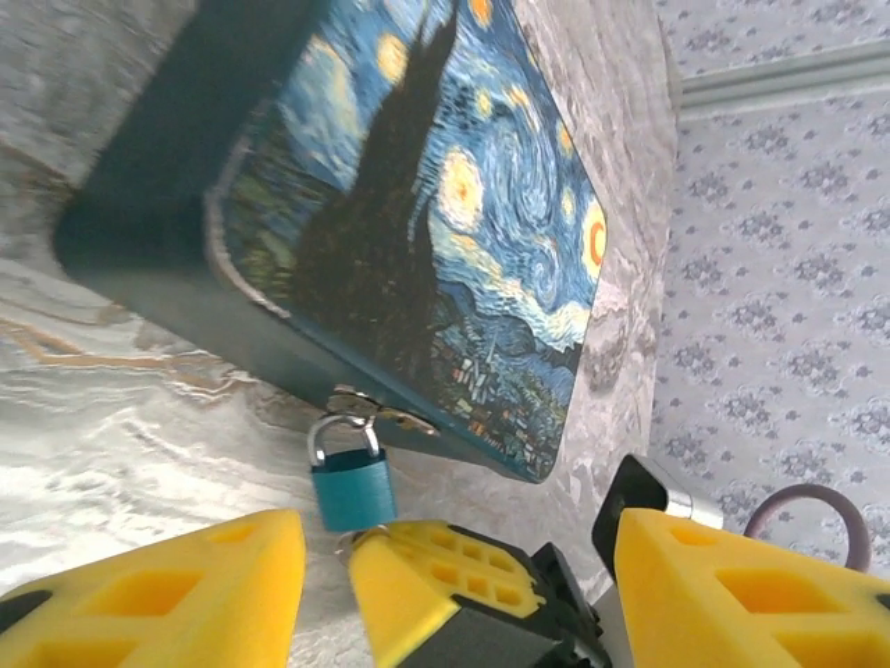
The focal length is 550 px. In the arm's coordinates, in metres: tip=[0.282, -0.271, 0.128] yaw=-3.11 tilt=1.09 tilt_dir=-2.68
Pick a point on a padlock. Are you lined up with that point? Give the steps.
Padlock: pixel (352, 486)
Going straight down, the gripper lands at: (103, 443)
Gap right in the image ≈ 0.050 m
Gap up in the image ≈ -0.020 m
Image right, in the arm's axes = (cos(yaw), sin(yaw)) = (cos(-3.11), sin(-3.11)) = (-1.000, -0.032)
Image up, in the arm's axes = (-sin(yaw), cos(yaw)) = (0.032, -1.000)
Move = gap right × image right + gap up × image up = 0.050 × (-1.000, -0.032) + (-0.020) × (0.032, -1.000) = (-0.051, 0.018) m
Target = tip + move = (0.282, -0.271) + (-0.051, 0.018) = (0.231, -0.253) m
Length of the move = √((-0.051)² + 0.018²) = 0.054 m
Lined up (within 0.02 m)? 0.054 ≥ 0.02, so no
